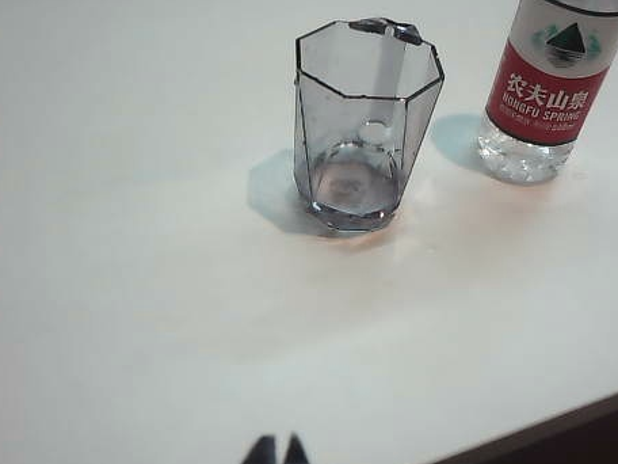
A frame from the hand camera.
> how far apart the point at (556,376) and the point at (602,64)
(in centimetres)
18.3 centimetres
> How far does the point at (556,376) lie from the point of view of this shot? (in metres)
0.313 metres
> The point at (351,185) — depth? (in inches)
13.6 inches
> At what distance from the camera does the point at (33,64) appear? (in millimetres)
477 millimetres
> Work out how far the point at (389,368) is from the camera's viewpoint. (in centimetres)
31.1 centimetres
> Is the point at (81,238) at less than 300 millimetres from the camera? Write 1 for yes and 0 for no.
0
